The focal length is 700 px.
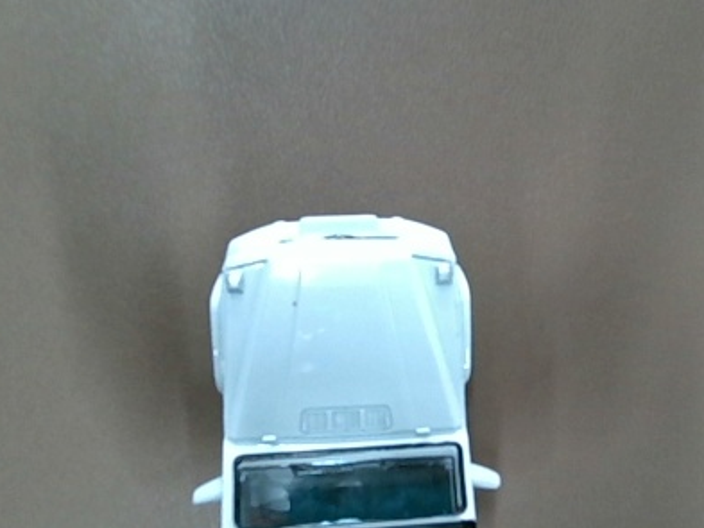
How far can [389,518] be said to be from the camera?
123mm

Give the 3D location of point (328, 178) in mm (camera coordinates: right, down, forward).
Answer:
(-5, -19, 157)

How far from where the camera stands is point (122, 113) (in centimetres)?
15.5

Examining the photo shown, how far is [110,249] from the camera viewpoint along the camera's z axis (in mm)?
158

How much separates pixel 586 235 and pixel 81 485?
132 millimetres

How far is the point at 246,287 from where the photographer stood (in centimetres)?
13.3

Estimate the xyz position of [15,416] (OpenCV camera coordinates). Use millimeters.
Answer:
(-76, 35, 161)

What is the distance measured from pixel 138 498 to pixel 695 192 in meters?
0.150

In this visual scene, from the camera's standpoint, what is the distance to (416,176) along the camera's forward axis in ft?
0.517

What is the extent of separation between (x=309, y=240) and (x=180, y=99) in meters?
0.047

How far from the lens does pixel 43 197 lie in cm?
15.6

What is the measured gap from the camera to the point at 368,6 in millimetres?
154

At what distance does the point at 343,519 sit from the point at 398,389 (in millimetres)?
26

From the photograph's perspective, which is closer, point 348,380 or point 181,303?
point 348,380

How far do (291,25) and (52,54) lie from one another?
0.165ft

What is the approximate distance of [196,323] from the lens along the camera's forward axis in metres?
0.160

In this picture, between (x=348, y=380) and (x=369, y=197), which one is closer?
(x=348, y=380)

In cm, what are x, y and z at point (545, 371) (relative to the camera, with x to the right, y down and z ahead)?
(4.7, 2.6, 16.3)

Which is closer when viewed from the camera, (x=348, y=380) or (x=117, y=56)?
(x=348, y=380)

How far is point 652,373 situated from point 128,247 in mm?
127

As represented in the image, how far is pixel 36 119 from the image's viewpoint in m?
0.155
